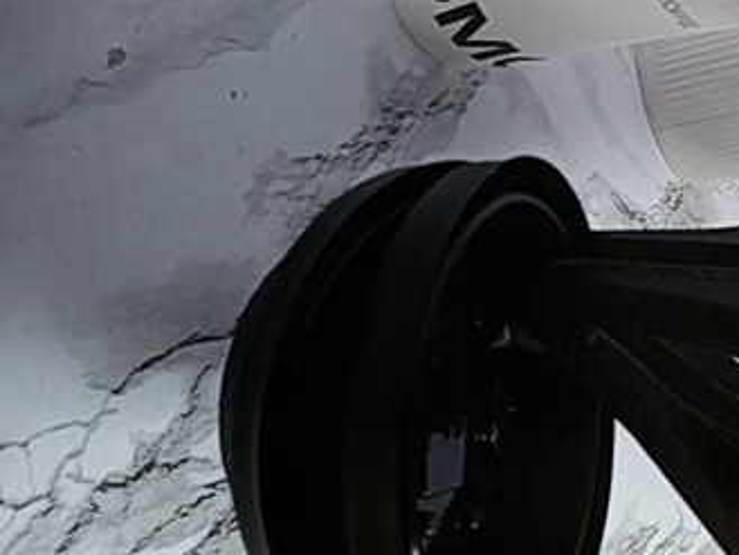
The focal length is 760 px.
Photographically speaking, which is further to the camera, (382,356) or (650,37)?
(650,37)

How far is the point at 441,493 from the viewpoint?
0.444 feet

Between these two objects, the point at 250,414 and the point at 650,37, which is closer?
the point at 250,414

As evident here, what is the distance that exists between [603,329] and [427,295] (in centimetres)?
6.0

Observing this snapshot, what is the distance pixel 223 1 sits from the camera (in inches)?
7.47

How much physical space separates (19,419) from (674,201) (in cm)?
31.6

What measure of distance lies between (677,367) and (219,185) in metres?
0.116

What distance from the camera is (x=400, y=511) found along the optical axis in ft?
0.305

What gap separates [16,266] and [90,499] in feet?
0.175

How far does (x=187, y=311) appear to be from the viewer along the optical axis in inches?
7.01

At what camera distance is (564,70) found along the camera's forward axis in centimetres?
29.6

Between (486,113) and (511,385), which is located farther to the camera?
(486,113)

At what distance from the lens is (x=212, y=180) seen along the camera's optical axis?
0.608 feet

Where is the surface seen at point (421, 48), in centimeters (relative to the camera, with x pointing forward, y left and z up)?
(23.9, -1.6, 7.5)

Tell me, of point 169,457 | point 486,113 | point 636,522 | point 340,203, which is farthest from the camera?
point 636,522

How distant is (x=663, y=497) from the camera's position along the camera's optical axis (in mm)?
329

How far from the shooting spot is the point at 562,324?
15.0cm

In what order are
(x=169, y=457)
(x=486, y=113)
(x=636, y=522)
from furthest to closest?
(x=636, y=522)
(x=486, y=113)
(x=169, y=457)

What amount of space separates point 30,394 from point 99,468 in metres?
0.023

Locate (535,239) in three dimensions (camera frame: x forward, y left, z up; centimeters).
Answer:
(13.8, -3.1, 0.7)

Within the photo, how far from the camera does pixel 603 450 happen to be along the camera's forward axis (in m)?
0.156

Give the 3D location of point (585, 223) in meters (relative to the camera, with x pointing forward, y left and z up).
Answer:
(0.147, -0.043, 0.011)

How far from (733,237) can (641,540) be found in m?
0.221
